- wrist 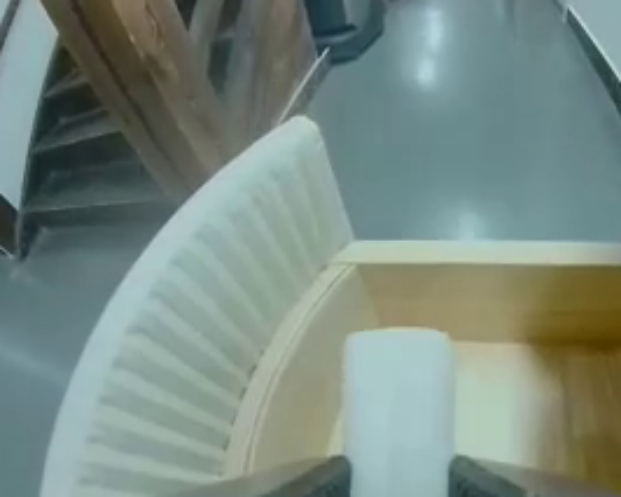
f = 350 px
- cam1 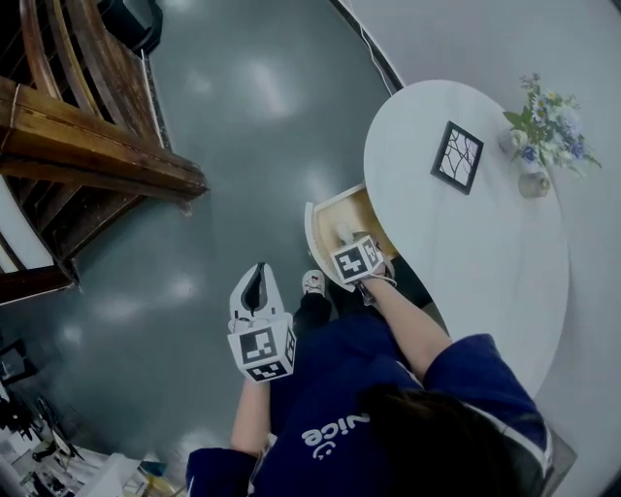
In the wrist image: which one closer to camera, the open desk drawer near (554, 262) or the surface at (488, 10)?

The open desk drawer near (554, 262)

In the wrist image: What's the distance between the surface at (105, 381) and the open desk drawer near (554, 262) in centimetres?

19.0 cm

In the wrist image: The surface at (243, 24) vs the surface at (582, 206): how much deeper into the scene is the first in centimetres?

23.6 cm

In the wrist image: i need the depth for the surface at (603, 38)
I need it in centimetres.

114.4 cm

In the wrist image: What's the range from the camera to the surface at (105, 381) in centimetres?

10.1 cm

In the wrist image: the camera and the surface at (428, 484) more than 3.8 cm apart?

Yep

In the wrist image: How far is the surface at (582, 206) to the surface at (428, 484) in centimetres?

107.1 cm

